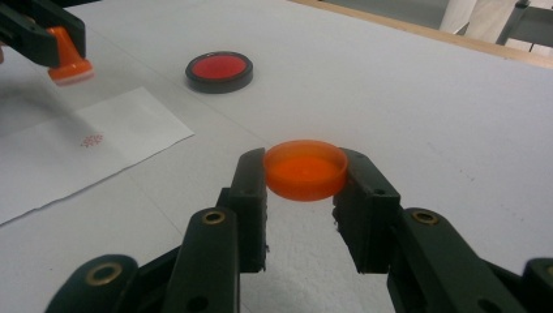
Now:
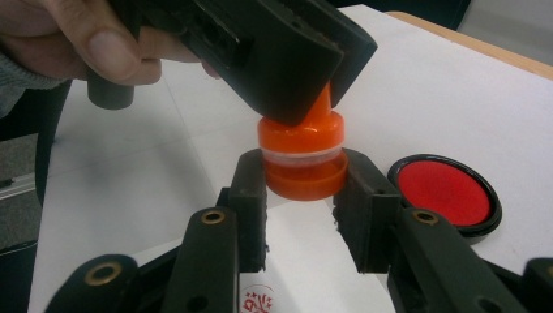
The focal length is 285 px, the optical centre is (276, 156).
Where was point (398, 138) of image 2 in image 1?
[206, 52]
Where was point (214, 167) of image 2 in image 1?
[64, 89]
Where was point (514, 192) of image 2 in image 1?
[271, 65]
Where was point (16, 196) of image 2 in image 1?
out of view
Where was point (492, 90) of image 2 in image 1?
[280, 18]
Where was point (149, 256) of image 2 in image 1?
[11, 137]
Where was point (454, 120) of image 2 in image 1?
[248, 37]
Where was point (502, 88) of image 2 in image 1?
[288, 16]
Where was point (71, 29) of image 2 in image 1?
out of view
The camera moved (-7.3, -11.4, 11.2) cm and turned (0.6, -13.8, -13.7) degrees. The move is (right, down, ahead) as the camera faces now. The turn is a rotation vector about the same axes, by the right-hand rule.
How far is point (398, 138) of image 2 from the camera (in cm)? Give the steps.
In image 1: (206, 52)
Lens distortion: small
Without the rotation = (206, 52) rotated by (-0.6, 13.8, 13.7) degrees = (301, 52)
Disparity in x = 301 - 398 = -97 px
Pixels from centre = 301 - 276 = 25 px
Depth = (focal length * move right - pixels from centre * move ahead) / disparity = (285 * (-7.3) - 25 * 11.2) / (-97) = (-2080.5 - 280) / (-97) = -2360.5 / (-97) = 24.3 cm
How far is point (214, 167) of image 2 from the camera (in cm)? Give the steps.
In image 1: (64, 89)
Lens distortion: small
Without the rotation = (64, 89) rotated by (-0.6, 13.8, 13.7) degrees = (174, 65)
Disparity in y = 65 - 167 = -102 px
Pixels from centre = 65 - 156 = -91 px
Depth = (focal length * move down - pixels from centre * move ahead) / disparity = (285 * (-11.4) - (-91) * 11.2) / (-102) = (-3249 - (-1019.2)) / (-102) = -2229.8 / (-102) = 21.9 cm
